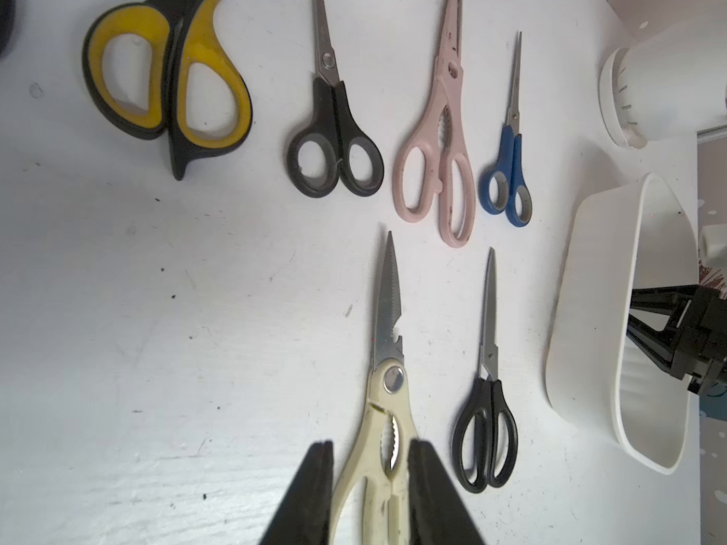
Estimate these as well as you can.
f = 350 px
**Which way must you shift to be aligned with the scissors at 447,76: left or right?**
Right

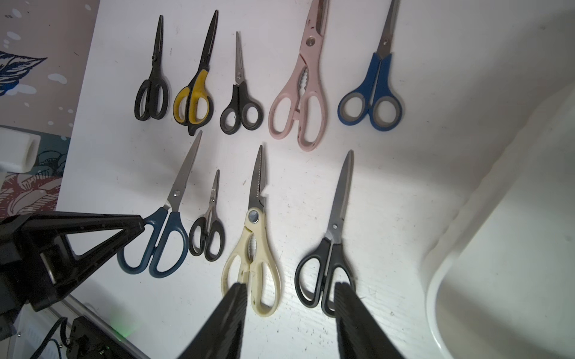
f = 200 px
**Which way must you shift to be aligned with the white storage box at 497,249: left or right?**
Right

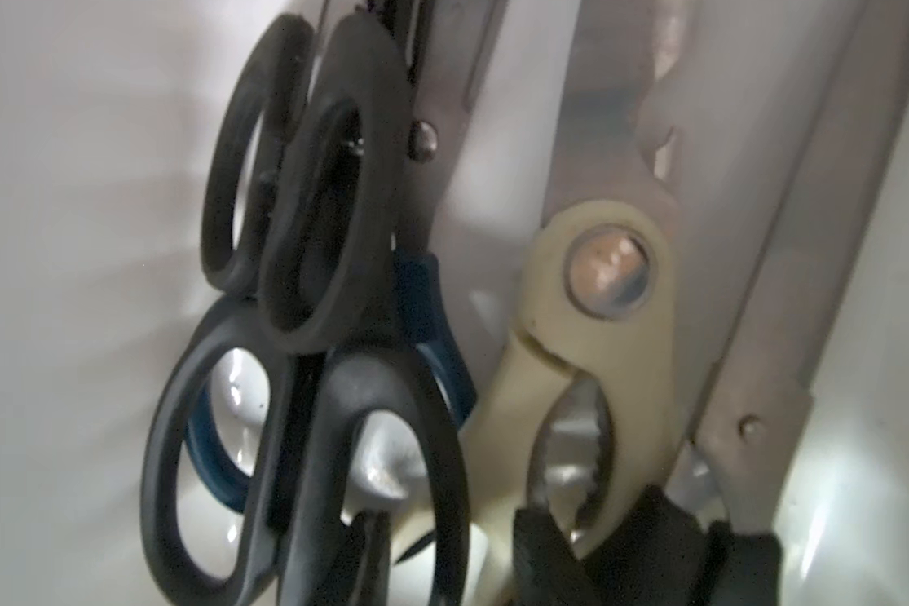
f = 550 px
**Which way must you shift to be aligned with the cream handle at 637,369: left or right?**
Right

